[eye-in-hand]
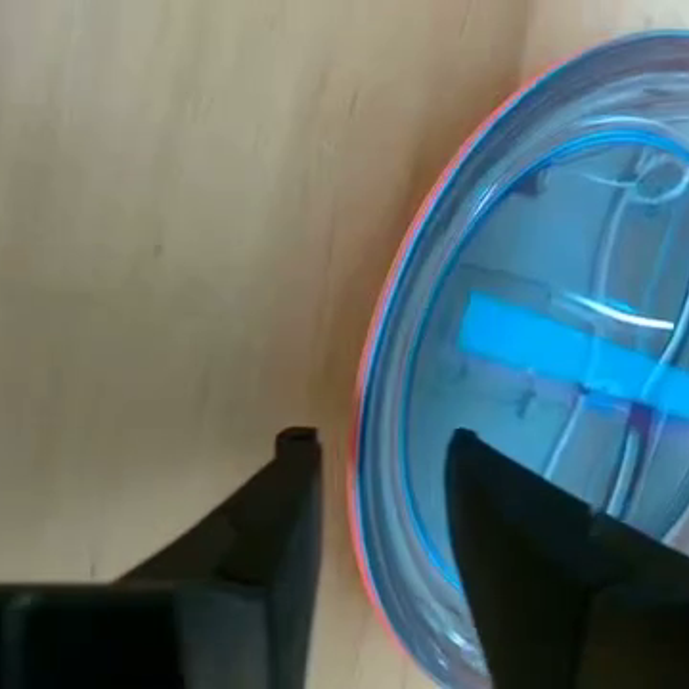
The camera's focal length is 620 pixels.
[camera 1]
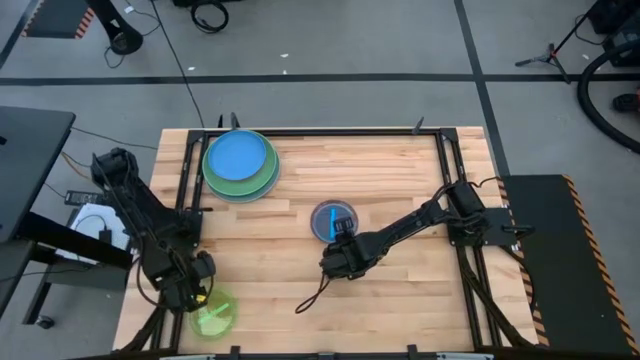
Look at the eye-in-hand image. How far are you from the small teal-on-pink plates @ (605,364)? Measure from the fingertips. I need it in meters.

0.071 metres

